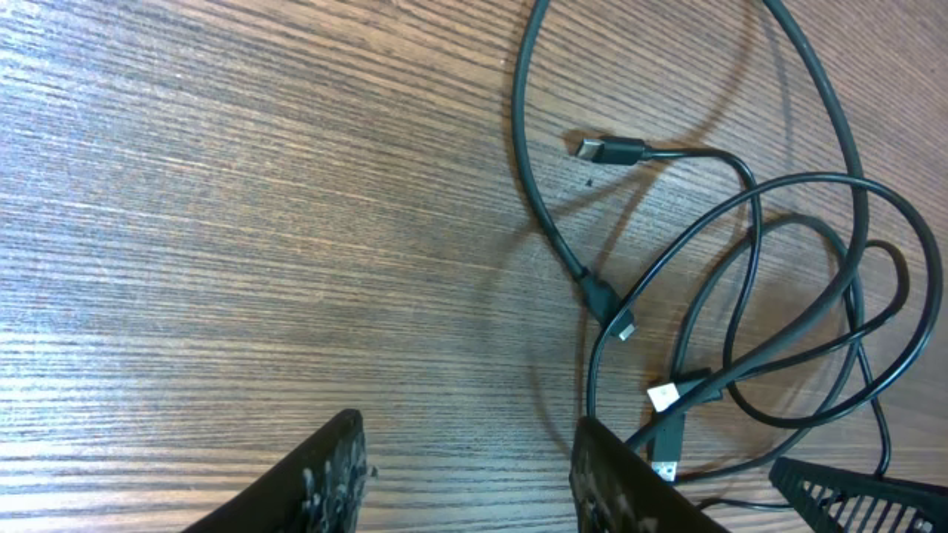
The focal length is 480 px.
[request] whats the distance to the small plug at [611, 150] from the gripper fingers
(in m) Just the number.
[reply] 0.115
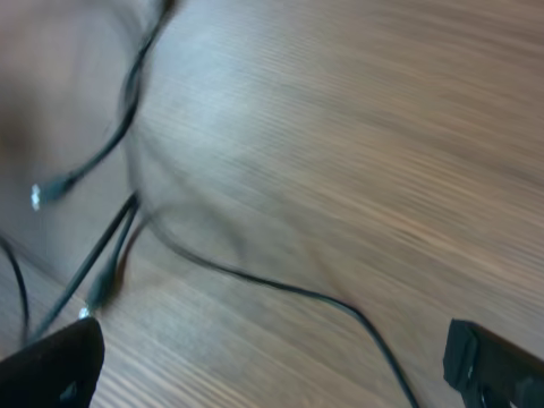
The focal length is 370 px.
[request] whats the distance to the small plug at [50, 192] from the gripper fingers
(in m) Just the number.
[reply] 0.249
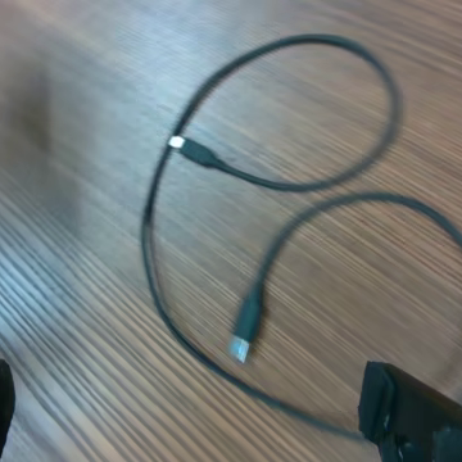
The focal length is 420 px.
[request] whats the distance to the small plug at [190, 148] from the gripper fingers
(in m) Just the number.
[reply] 0.217
